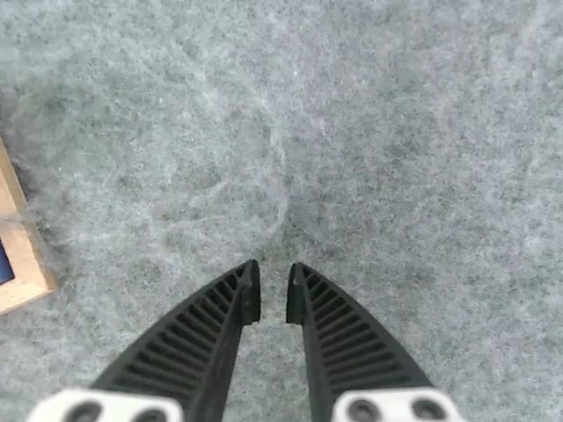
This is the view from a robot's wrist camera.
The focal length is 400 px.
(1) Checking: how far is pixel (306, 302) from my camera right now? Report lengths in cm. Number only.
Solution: 11.3
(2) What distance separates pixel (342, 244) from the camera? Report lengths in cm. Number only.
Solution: 16.6
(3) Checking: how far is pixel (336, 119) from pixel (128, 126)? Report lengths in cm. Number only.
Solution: 8.8
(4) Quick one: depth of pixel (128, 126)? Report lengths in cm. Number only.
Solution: 16.7
